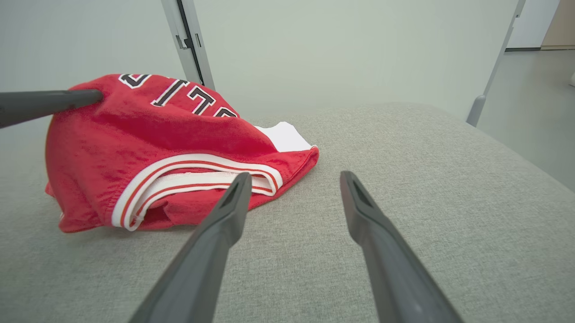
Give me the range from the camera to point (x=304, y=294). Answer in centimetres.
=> 17.1
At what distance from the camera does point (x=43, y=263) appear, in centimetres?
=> 19.8
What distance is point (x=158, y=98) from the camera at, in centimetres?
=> 21.9
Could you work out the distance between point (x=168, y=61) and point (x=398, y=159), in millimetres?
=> 687
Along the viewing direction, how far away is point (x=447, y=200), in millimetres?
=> 234
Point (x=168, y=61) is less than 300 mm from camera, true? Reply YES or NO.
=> NO
